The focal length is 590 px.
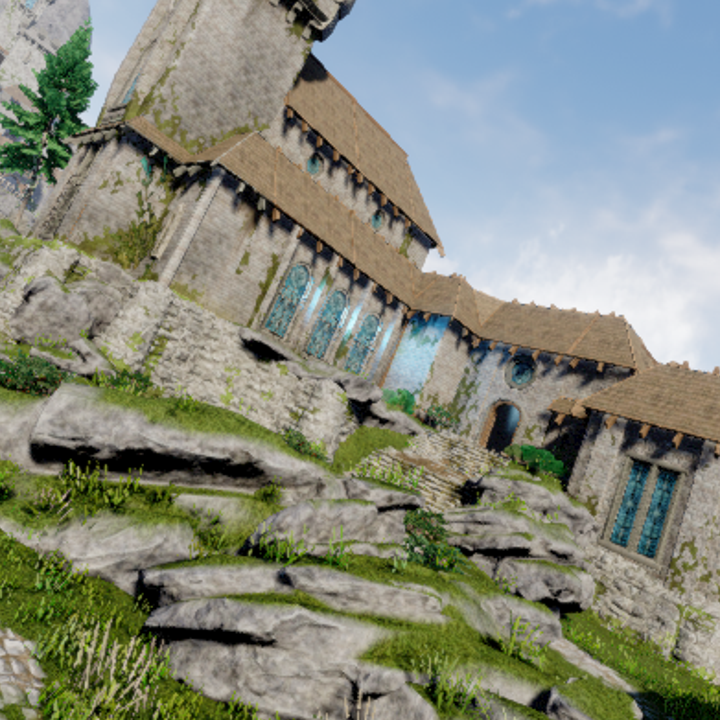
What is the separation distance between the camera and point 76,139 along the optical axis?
27456 millimetres

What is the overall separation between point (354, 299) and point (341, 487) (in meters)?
18.1

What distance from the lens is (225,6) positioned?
26.3 m

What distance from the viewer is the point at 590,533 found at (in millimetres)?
24297

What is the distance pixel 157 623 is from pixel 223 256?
18.2 metres

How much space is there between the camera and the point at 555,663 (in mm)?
12123

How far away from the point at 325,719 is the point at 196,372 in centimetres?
1757

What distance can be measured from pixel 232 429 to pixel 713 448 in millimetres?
18541

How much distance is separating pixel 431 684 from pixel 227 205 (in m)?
21.1

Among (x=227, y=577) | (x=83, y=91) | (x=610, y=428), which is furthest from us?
(x=83, y=91)

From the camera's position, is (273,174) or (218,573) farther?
(273,174)

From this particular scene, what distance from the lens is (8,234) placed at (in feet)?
96.6

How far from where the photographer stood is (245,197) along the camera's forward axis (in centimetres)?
2586

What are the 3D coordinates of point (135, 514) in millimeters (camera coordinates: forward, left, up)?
(12847, 4840, -3255)

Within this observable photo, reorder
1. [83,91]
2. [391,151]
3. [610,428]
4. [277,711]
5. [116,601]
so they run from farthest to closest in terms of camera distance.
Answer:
[391,151]
[83,91]
[610,428]
[116,601]
[277,711]

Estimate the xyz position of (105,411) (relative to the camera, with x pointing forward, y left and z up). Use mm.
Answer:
(13842, 6008, -1161)

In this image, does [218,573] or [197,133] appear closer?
[218,573]

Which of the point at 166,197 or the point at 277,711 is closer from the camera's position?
the point at 277,711

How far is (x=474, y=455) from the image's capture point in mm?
28181

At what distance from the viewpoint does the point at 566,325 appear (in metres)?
33.0

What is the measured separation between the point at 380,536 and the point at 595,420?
49.7ft

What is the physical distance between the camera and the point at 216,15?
2605 centimetres

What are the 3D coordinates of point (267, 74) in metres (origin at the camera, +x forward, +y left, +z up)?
(28.61, 4.72, 14.63)
